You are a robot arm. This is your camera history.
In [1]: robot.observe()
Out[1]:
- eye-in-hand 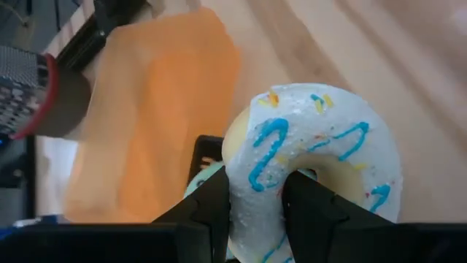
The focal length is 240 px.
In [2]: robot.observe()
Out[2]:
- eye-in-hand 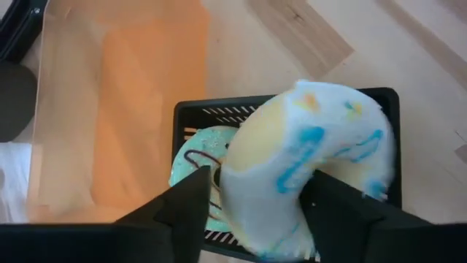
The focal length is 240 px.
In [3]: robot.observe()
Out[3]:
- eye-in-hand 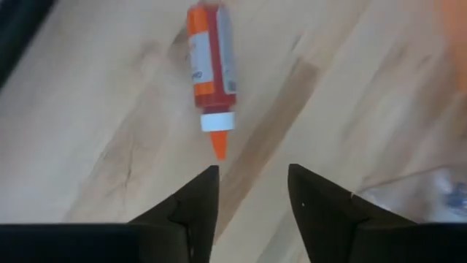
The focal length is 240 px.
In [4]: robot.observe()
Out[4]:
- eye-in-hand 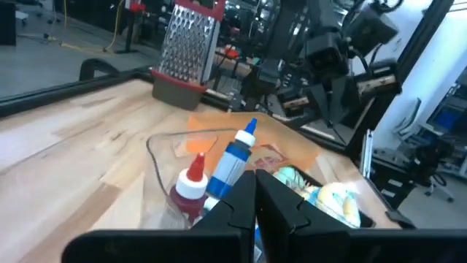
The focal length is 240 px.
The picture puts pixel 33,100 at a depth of 41cm.
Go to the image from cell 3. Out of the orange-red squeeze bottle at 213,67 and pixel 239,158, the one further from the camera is pixel 239,158.
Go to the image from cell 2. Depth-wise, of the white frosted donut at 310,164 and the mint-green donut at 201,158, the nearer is the white frosted donut.
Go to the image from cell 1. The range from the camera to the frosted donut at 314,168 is 9cm.
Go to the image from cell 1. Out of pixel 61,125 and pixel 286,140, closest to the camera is pixel 286,140.
